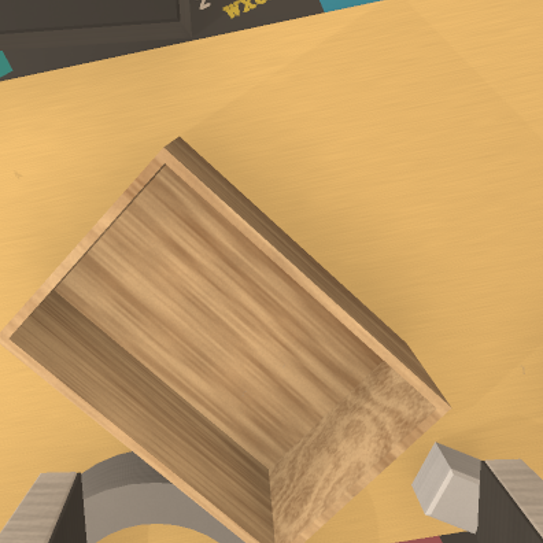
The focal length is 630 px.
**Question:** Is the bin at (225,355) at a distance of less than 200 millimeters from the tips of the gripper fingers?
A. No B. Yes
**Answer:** B

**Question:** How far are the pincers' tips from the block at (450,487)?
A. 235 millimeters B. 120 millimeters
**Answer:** B

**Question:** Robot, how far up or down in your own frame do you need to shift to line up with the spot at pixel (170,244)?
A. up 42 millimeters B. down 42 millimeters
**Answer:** A

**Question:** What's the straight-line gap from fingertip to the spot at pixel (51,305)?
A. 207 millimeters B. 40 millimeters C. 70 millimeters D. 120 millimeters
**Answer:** D

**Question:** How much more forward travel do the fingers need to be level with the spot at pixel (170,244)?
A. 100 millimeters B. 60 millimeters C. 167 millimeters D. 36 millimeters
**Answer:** A

